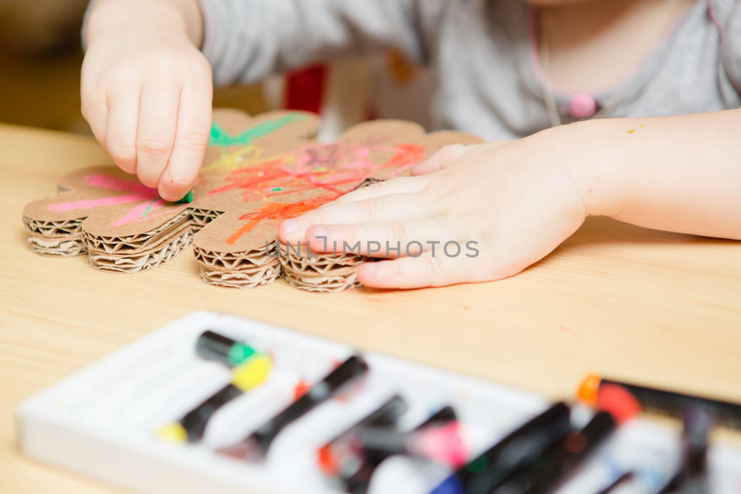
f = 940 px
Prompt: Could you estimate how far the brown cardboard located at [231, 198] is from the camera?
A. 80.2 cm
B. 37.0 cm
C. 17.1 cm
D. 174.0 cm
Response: B. 37.0 cm

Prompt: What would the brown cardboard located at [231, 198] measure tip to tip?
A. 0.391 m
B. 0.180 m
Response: B. 0.180 m

